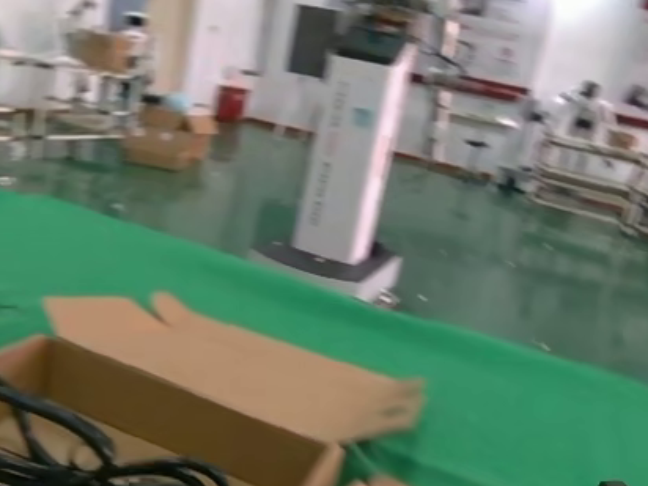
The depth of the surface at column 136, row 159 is 511 centimetres.
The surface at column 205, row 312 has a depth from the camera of 70 centimetres.
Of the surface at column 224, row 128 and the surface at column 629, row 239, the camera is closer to the surface at column 629, row 239.
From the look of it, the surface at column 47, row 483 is 35 centimetres from the camera.
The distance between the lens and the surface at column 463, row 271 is 375 centimetres.
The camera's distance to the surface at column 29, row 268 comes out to 72 centimetres.
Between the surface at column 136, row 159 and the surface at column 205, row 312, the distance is 469 centimetres.
